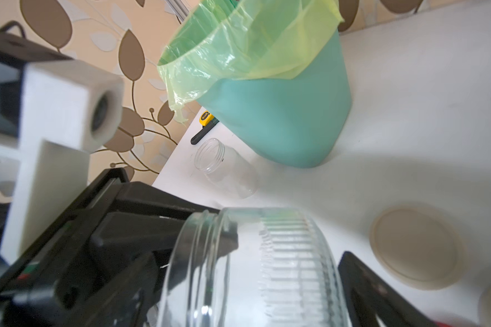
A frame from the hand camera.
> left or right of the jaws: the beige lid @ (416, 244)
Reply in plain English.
Right, that's it.
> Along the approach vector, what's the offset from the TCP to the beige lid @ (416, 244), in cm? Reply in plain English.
Looks like 8.6cm.
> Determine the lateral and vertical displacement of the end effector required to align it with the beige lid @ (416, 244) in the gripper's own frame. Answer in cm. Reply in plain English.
It's 19.3cm right and 8.9cm down.
